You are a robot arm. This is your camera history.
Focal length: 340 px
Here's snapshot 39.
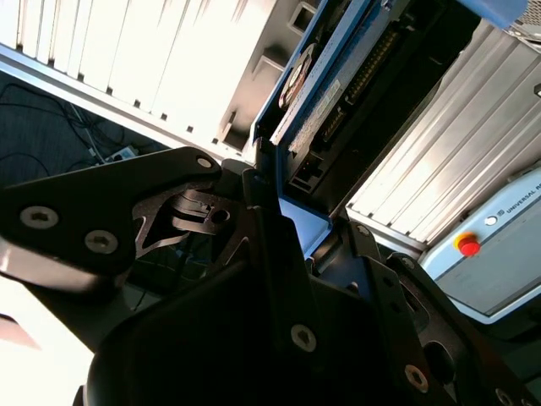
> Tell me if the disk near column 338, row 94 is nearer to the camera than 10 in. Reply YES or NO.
YES
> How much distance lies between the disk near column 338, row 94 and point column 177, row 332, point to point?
3.7 in
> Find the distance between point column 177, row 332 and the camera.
2.5 in
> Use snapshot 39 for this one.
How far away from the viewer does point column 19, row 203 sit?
2.7 in
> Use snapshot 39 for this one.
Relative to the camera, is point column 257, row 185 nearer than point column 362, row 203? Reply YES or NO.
YES
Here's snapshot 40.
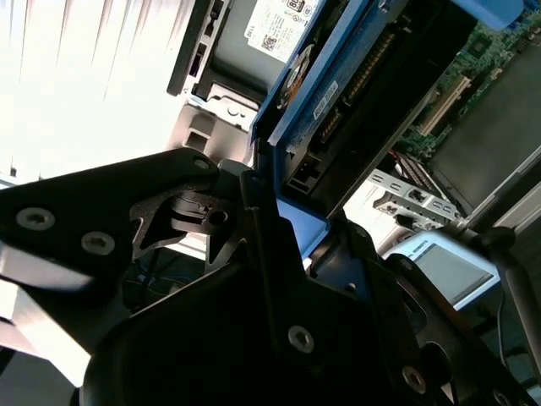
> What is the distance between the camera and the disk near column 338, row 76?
4.8 in
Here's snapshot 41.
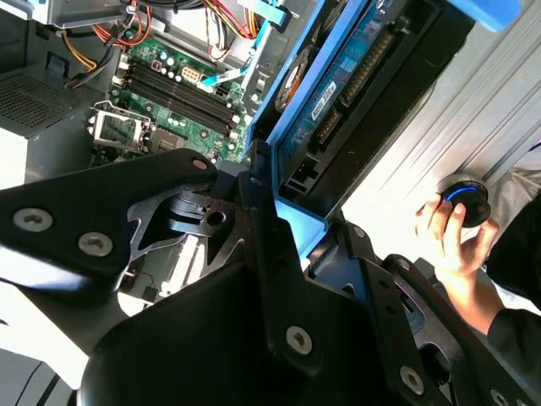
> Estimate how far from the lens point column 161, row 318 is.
2.5 in
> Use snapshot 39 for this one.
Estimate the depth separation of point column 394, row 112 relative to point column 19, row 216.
1.9 in
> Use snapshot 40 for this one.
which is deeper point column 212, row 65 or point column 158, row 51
point column 158, row 51
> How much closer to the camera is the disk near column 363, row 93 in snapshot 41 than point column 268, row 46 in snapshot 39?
11.8 in
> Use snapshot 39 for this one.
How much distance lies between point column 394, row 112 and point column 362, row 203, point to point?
17.6 in
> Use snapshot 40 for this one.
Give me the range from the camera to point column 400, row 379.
2.8 in
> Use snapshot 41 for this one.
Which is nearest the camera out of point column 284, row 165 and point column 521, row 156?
point column 284, row 165
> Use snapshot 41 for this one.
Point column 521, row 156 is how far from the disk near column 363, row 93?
17.6 in
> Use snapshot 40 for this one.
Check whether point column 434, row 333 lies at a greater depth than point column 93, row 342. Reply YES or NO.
YES
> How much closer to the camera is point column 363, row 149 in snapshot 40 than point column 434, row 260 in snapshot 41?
14.8 in
